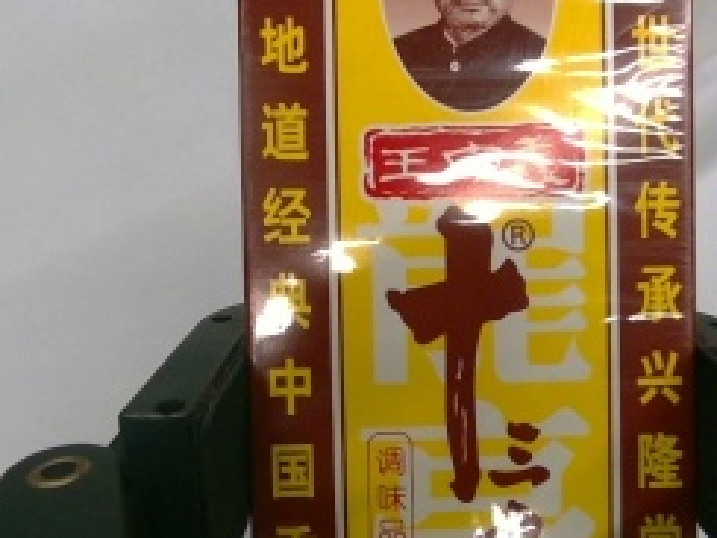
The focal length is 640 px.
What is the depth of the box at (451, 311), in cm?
8.4
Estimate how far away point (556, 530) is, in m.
0.084
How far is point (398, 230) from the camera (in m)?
0.085
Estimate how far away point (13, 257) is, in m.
0.190
